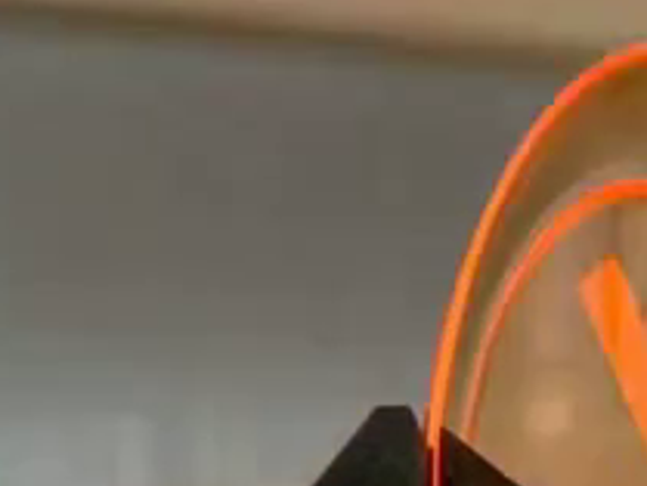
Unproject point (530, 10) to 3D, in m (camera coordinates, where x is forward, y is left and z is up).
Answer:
(0.198, -0.040, 0.045)

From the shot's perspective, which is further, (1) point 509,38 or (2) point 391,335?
(2) point 391,335

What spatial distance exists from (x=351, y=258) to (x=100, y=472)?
0.108 m

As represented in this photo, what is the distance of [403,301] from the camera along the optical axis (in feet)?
1.093

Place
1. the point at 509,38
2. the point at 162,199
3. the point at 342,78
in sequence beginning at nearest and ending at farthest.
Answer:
the point at 509,38
the point at 162,199
the point at 342,78

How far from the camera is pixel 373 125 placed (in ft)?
1.179

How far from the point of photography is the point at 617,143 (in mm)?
142

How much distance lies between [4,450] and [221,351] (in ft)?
0.227

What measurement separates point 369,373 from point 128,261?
0.083 m

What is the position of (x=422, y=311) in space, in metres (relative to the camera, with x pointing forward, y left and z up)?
(0.334, -0.033, -0.023)

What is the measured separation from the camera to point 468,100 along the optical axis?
0.380 metres

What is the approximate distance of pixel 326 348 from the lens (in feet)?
1.037

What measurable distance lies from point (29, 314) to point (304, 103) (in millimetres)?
123

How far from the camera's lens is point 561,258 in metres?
0.134

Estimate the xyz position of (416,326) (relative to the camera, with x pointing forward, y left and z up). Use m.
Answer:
(0.331, -0.030, -0.028)

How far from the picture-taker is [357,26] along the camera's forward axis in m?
0.183

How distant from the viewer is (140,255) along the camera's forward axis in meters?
0.307

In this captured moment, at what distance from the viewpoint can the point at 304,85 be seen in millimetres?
356

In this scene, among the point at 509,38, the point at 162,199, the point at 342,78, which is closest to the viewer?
the point at 509,38

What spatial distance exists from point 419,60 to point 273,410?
14.1cm

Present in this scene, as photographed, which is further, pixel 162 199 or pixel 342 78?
pixel 342 78

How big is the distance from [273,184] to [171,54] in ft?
0.186
